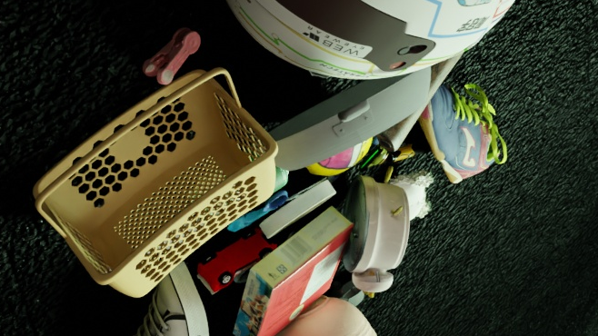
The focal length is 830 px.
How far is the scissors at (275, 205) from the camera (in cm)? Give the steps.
Opposite edges: (235, 232), (313, 184)
Real size across the line of sight ≈ 10.2 cm
Apparent size = sqrt((313 - 235)^2 + (232 - 184)^2) = 92 px
Distance = focal length * real size / apparent size = 830 * 10.2 / 92 = 92.0 cm
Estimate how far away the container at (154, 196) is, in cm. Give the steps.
Opposite edges: (73, 252), (249, 113)
Real size across the line of sight ≈ 19.2 cm
Apparent size = sqrt((249 - 73)^2 + (252 - 113)^2) = 224 px
Distance = focal length * real size / apparent size = 830 * 19.2 / 224 = 71.1 cm
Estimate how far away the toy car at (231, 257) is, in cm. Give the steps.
Opposite edges: (201, 282), (267, 239)
Real size across the line of sight ≈ 8.9 cm
Apparent size = sqrt((267 - 201)^2 + (282 - 239)^2) = 79 px
Distance = focal length * real size / apparent size = 830 * 8.9 / 79 = 93.5 cm
